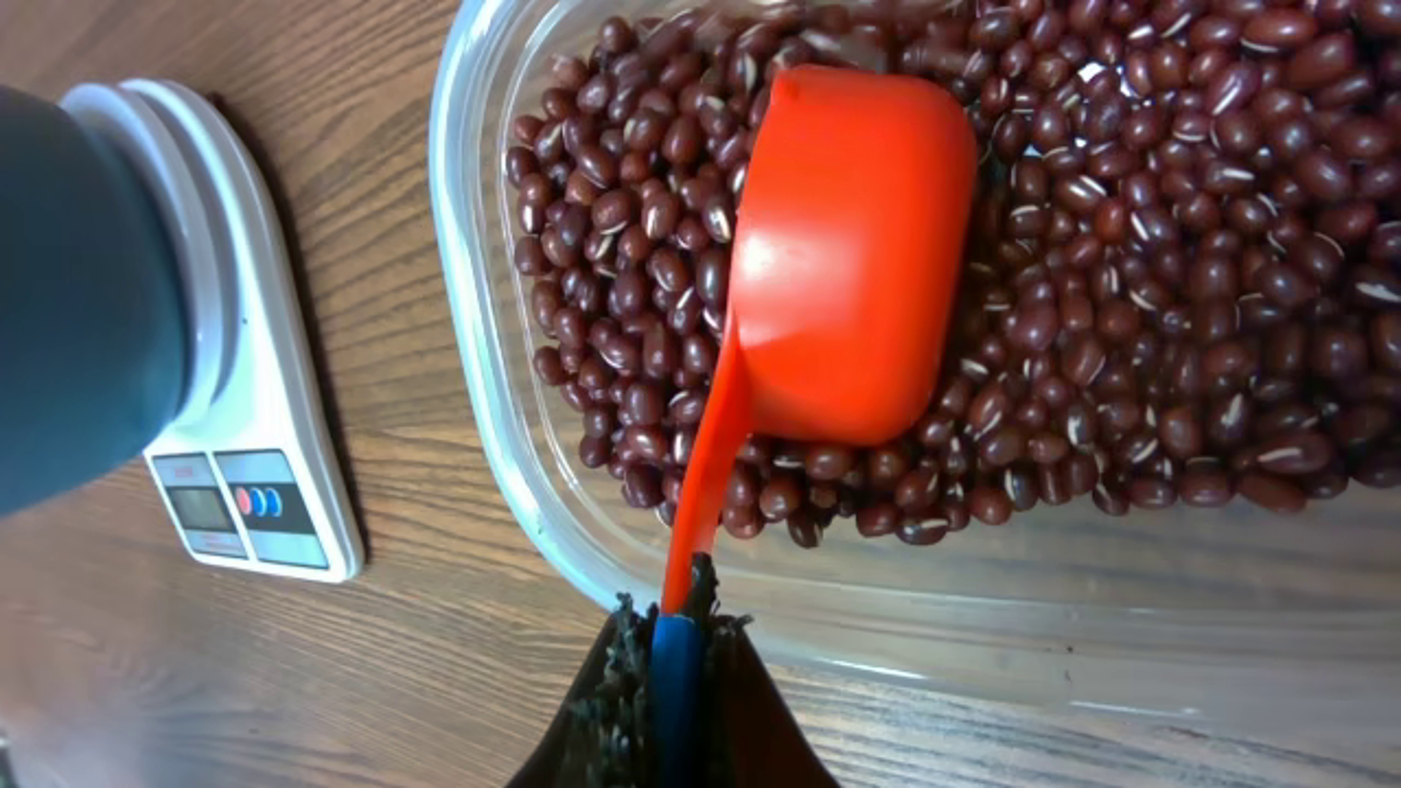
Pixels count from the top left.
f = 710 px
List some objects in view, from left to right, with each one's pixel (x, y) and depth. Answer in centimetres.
- dark gray cup: [95, 355], 23.3 cm
- white kitchen scale: [246, 471], 30.7 cm
- clear plastic container: [1253, 618], 13.4 cm

